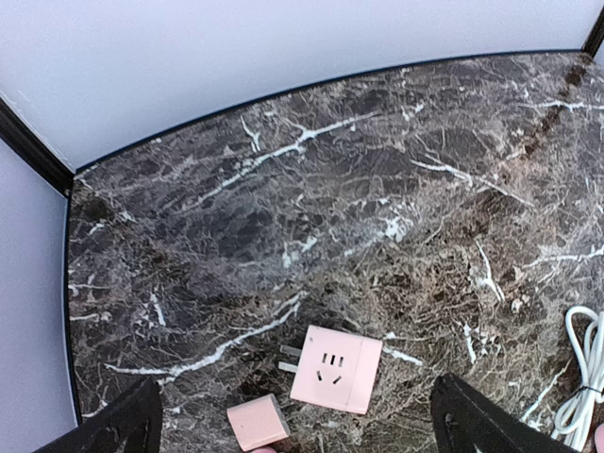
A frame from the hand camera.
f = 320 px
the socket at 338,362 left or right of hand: right
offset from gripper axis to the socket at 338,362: right 30 mm / down 96 mm
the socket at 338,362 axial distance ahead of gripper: 103 mm
